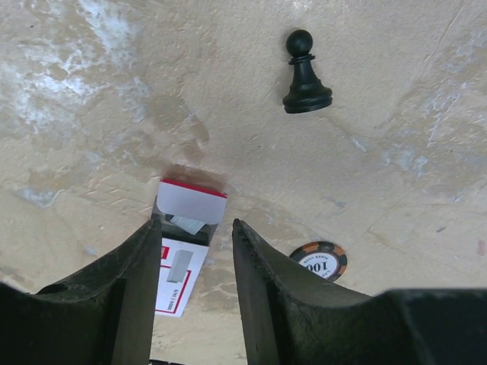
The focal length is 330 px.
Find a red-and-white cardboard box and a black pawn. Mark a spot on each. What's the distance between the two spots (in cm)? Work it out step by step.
Red-and-white cardboard box: pixel (194, 203), depth: about 17.3 cm
Black pawn: pixel (308, 98), depth: about 13.8 cm
Offset across the image: about 6.6 cm
Depth offset = 17.3 - 13.8 = 3.5 cm
Distance = sqrt(offset across the image^2 + depth offset^2) = sqrt(6.6^2 + 3.5^2) = 7.5 cm
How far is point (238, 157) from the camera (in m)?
0.17
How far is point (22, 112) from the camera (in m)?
0.16
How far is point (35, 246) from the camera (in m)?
0.21
